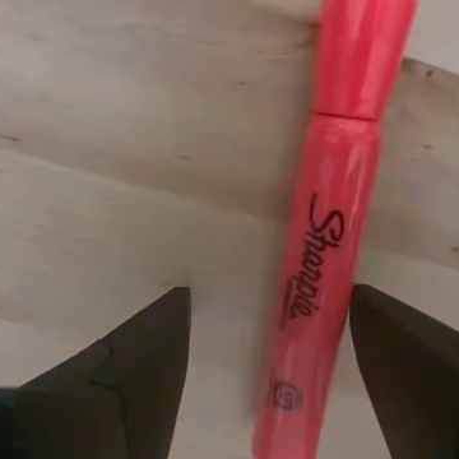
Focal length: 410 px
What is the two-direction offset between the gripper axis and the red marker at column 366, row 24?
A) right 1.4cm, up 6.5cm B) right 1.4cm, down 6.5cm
A) right 1.4cm, up 6.5cm
